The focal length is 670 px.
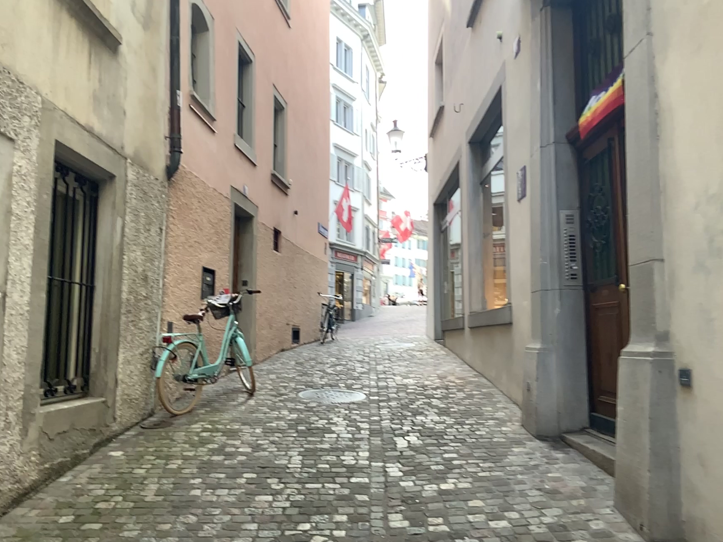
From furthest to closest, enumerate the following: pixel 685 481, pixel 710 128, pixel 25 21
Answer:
pixel 25 21, pixel 685 481, pixel 710 128

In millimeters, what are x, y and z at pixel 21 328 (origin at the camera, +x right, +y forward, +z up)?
(-1921, 3767, -324)

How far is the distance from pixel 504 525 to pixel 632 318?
1255 millimetres

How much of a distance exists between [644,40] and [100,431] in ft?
14.4

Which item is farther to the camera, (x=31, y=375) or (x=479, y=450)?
(x=479, y=450)

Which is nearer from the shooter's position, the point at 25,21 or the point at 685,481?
the point at 685,481

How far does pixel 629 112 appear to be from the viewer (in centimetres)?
364

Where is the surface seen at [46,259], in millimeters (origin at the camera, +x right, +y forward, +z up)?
(-1959, 4141, 72)

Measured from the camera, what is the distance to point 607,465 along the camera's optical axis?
4.25m

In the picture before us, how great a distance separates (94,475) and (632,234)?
3.54 meters

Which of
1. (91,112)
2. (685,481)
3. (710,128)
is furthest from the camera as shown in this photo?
(91,112)

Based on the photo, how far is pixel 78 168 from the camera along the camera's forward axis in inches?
181

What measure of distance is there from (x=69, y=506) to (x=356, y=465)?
176 cm

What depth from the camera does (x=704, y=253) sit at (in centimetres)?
293

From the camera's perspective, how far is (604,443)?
456 cm

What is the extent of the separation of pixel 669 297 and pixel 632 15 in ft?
5.24

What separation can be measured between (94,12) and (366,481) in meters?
3.68

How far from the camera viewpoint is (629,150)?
12.0 ft

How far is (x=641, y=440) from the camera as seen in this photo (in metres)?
3.21

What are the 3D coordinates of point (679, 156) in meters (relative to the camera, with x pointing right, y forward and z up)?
(1.52, 3.19, 0.55)

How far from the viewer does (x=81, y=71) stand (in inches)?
177

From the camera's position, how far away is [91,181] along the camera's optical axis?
4800mm

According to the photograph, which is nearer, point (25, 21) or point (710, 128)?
point (710, 128)
